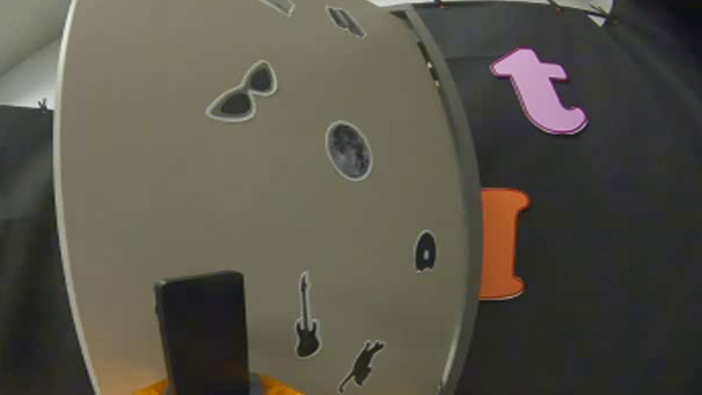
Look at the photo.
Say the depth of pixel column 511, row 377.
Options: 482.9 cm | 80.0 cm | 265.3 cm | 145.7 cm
80.0 cm
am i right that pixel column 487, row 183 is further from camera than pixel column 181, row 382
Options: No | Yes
Yes
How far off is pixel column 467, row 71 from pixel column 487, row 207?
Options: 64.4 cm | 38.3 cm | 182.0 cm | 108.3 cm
38.3 cm
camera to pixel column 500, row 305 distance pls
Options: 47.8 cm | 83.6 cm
83.6 cm
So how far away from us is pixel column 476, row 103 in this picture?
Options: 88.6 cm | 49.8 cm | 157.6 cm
88.6 cm
